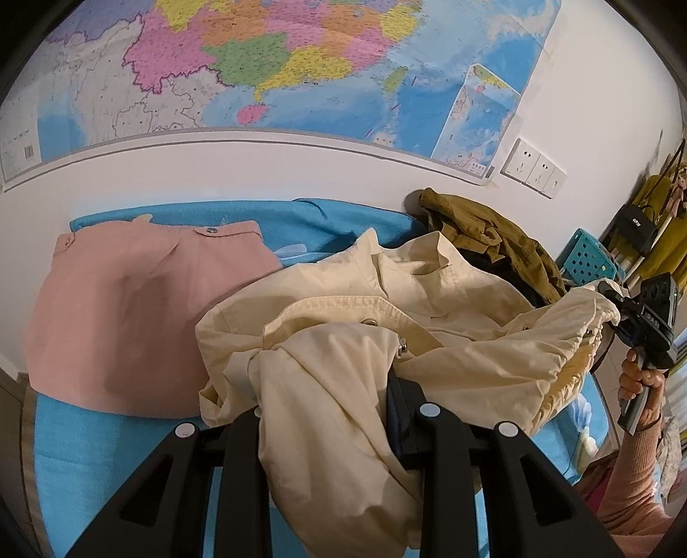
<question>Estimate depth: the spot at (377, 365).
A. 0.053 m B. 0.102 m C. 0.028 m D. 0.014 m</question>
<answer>B.</answer>
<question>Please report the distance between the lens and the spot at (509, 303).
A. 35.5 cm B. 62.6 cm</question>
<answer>A.</answer>
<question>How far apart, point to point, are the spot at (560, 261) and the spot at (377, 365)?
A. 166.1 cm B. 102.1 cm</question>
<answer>B.</answer>
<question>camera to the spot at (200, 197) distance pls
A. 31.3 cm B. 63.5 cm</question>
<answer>A.</answer>
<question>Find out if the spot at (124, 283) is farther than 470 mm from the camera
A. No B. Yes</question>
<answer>A.</answer>
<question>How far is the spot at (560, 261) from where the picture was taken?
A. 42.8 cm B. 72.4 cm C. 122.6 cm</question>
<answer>B.</answer>
